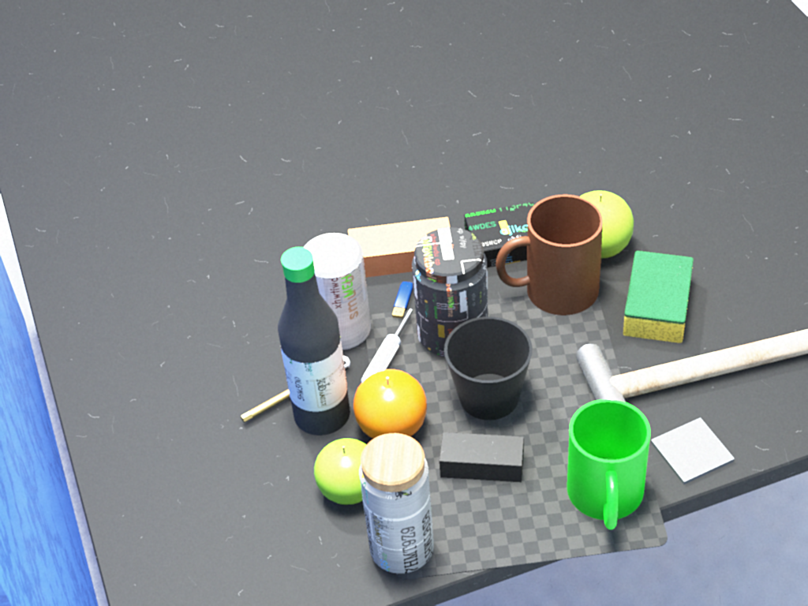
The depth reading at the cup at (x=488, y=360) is 1.5 meters.
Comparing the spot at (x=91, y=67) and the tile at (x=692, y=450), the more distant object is the spot at (x=91, y=67).
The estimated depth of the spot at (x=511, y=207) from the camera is 1.6 meters.
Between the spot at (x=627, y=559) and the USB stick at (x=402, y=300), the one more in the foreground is the USB stick at (x=402, y=300).
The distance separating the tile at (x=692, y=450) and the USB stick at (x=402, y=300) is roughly 0.4 meters.
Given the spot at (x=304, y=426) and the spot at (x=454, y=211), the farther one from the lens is the spot at (x=454, y=211).
